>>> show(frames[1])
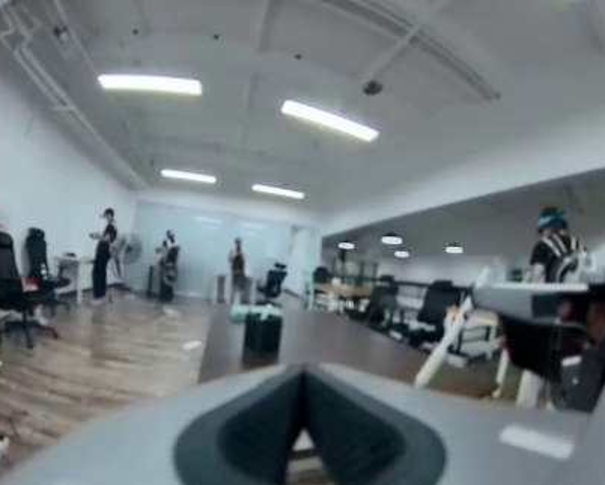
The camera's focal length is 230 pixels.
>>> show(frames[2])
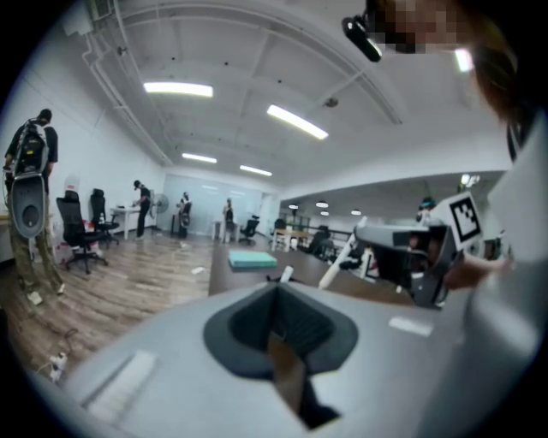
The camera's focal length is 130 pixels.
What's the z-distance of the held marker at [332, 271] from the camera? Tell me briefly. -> Close to 0.17 m.
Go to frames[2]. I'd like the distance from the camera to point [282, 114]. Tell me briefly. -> Looks like 1.80 m.
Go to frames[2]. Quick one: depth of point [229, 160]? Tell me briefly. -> Looks like 5.25 m.
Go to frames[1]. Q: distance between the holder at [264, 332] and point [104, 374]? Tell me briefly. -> About 1.80 m.
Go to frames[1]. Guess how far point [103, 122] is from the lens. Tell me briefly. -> Maybe 3.02 m.
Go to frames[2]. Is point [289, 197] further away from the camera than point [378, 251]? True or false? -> true
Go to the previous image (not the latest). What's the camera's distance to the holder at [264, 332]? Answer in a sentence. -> The depth is 0.64 m.
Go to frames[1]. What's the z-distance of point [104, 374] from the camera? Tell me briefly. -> Approximately 1.30 m.
